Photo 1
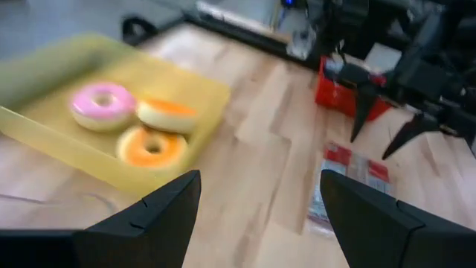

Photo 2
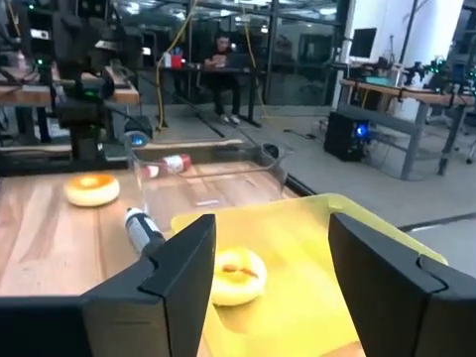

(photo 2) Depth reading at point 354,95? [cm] Around 360.6 centimetres
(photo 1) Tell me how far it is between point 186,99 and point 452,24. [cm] Around 37.5 centimetres
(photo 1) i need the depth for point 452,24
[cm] Around 30.5 centimetres
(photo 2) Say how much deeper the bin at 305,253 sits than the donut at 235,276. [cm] Around 9.4 centimetres
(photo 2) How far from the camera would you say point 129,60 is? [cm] Around 47.9 centimetres
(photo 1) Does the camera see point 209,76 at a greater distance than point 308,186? Yes
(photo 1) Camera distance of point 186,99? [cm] Around 38.6 centimetres
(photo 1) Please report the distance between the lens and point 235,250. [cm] Around 25.8 centimetres
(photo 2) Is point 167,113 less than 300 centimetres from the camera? No
